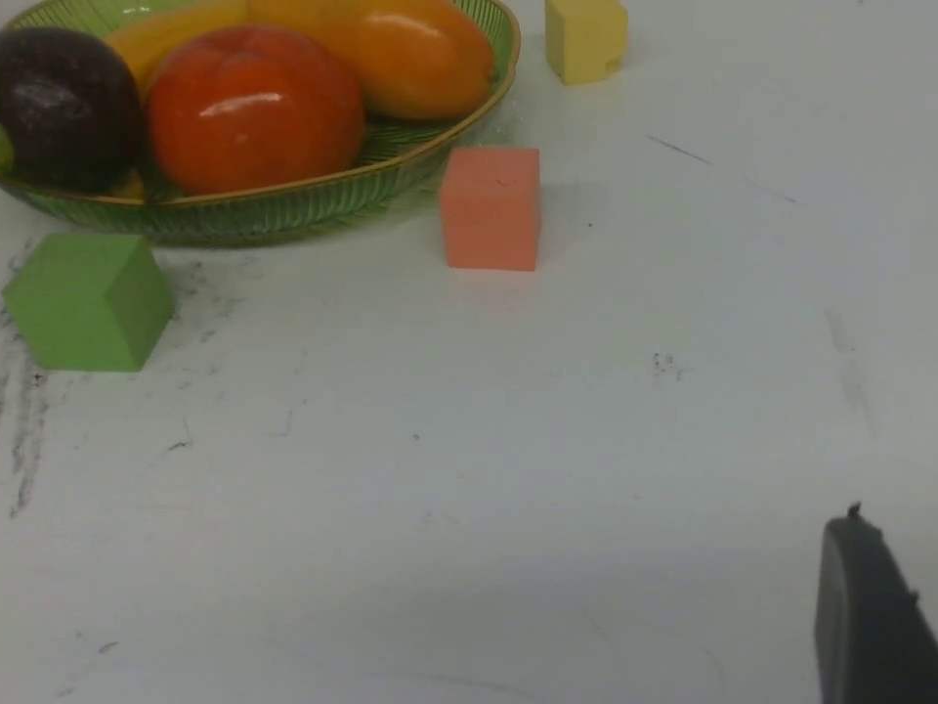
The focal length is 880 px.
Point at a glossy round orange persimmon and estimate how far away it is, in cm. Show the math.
Pixel: (253, 96)
Opposite edges: (149, 121), (358, 89)
Span in pixels = sqrt((358 - 149)**2 + (121 - 89)**2) = 211 px
Real span ~ 8.3 cm
Distance from the camera = focal length * real span / span in pixels = 880 * 8.3 / 211 = 34.6 cm
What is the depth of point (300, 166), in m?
0.358
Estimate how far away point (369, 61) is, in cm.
39.4
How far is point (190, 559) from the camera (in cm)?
25.8
